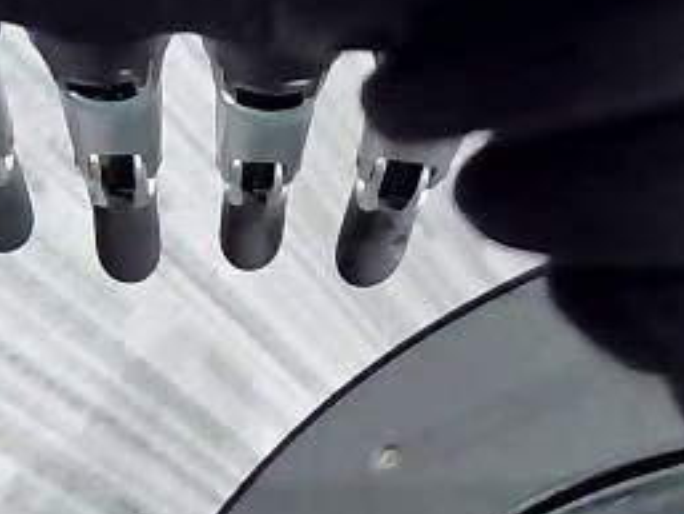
Question: What distance separates the spot at <344, 488> from the camera in metres? Round it.
Answer: 0.19 m

Question: Quick check: how far is the spot at <126, 67> from the spot at <182, 352> in metres? Round it.
Answer: 0.45 m

Question: Camera distance of the spot at <413, 363> in metres? Round it.
Answer: 0.19 m

Question: From this vantage point, how far off is the spot at <347, 411> in metres? Round it.
Answer: 0.19 m

Question: Give me the direct distance from the spot at <344, 488> to the spot at <347, 411>. Give it in metres. Round it.
Answer: 0.02 m

Question: How far does the spot at <653, 193> lie from the point of view of this shot in metres? Round it.
Answer: 0.06 m

Question: If I'm looking through this camera, how far away is the spot at <182, 352> in metres? Round it.
Answer: 0.56 m

